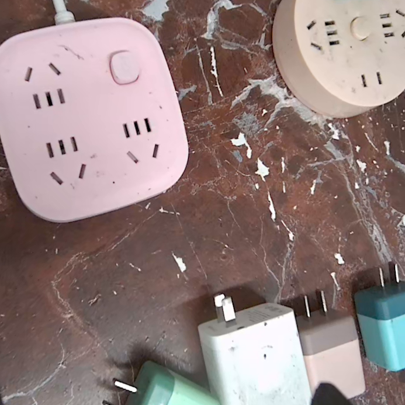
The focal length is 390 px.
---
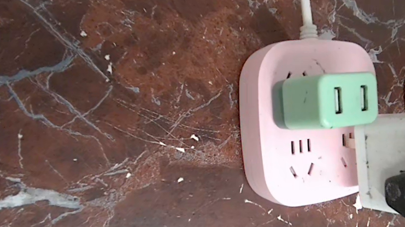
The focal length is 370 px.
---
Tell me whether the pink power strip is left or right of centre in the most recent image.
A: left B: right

B: right

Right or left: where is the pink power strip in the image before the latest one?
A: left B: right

A: left

